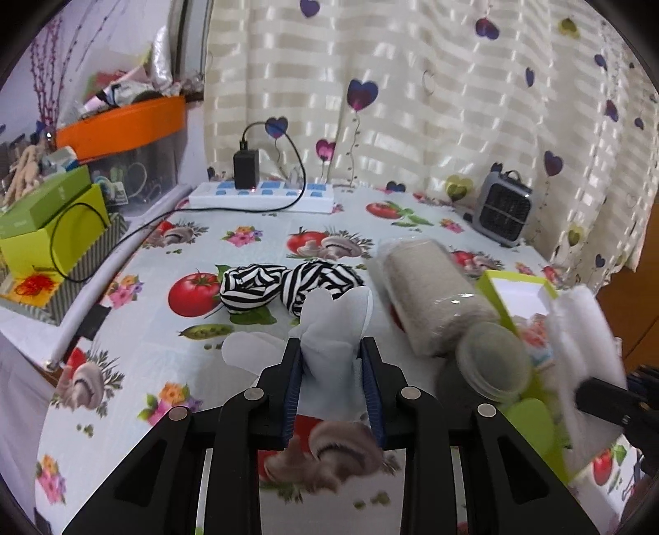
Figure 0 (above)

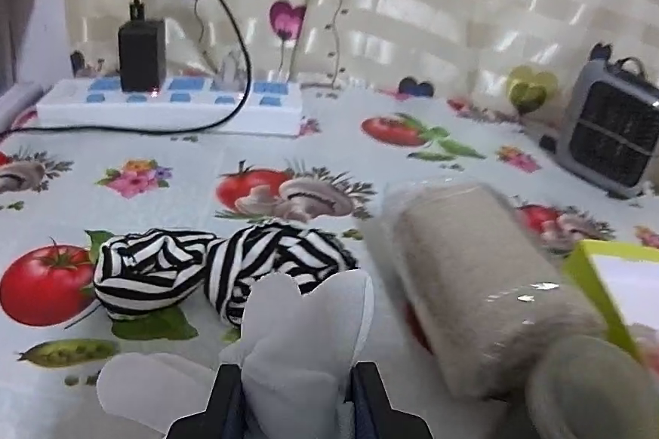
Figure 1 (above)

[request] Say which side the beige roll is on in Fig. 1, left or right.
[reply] right
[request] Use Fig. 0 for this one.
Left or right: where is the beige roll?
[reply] right
